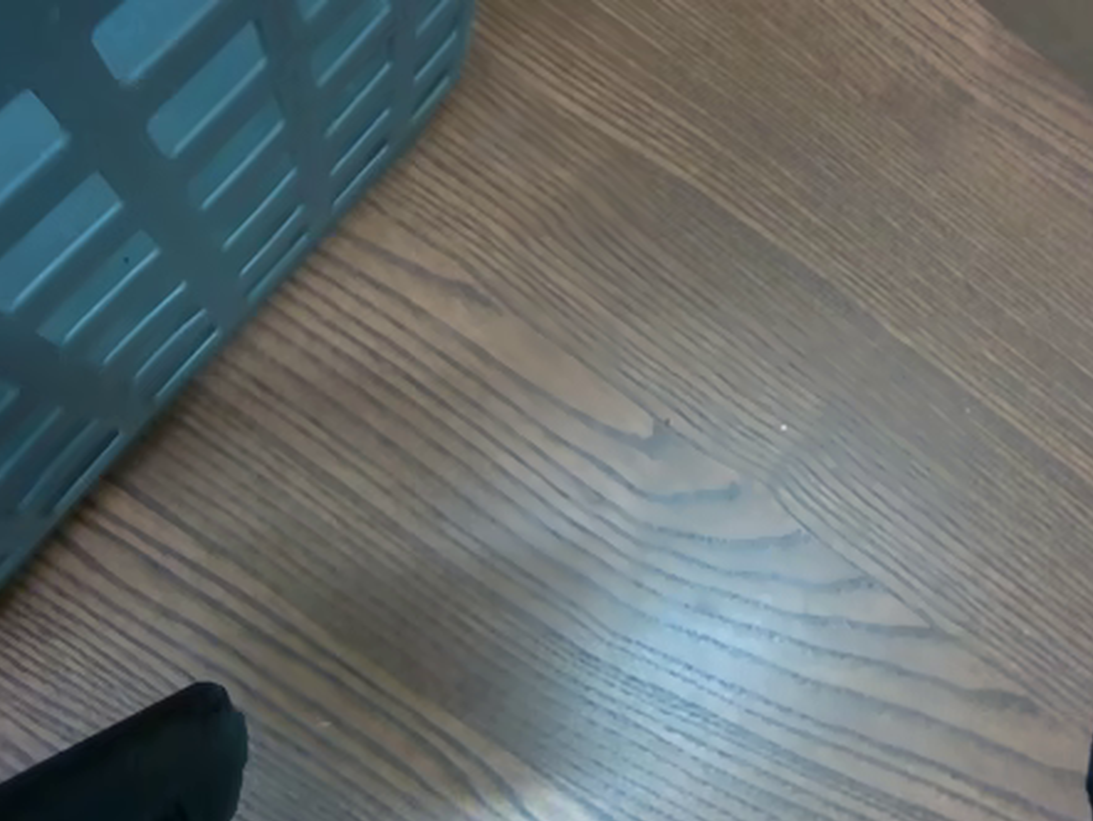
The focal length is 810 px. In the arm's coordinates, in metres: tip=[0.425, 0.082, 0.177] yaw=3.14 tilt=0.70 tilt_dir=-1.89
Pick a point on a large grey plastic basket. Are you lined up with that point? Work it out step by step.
Large grey plastic basket: at (122, 147)
Spot straight below the gripper: (512, 651)
Error right in the picture ≈ -0.078 m
Error up in the picture ≈ 0.085 m
Picture right, in the arm's axes = (cos(yaw), sin(yaw)) = (cos(3.14), sin(3.14)) = (-1.000, 0.002)
Picture up, in the arm's axes = (-sin(yaw), cos(yaw)) = (-0.002, -1.000)
Move = error right × picture right + error up × picture up = -0.078 × (-1.000, 0.002) + 0.085 × (-0.002, -1.000) = (0.078, -0.085) m
New position = tip + move = (0.425, 0.082) + (0.078, -0.085) = (0.503, -0.003) m
Distance to move = √(0.078² + (-0.085)²) = 0.115 m
Lined up (within 0.02 m)? 0.115 ≥ 0.02, so no
